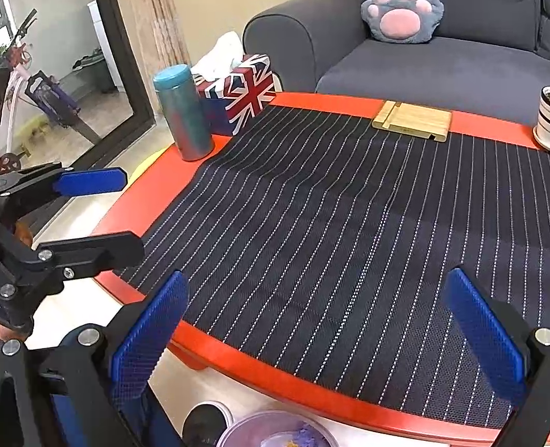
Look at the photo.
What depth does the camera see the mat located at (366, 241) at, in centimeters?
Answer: 35.2
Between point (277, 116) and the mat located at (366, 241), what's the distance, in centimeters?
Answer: 33.4
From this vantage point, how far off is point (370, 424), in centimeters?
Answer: 22.5
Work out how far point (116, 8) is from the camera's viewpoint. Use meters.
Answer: 1.193
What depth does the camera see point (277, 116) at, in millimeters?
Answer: 580
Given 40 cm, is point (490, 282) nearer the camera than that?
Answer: yes
